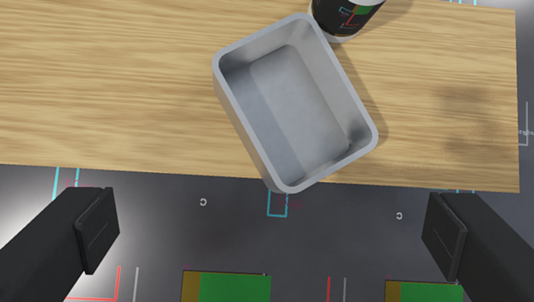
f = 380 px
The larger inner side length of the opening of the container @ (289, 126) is 5 inches.
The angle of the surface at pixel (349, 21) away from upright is 0°.
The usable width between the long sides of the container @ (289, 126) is 3 inches.
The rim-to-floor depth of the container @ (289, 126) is 2 inches.
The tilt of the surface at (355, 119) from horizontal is 90°.
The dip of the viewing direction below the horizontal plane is 80°.
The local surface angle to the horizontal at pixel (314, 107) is 0°.
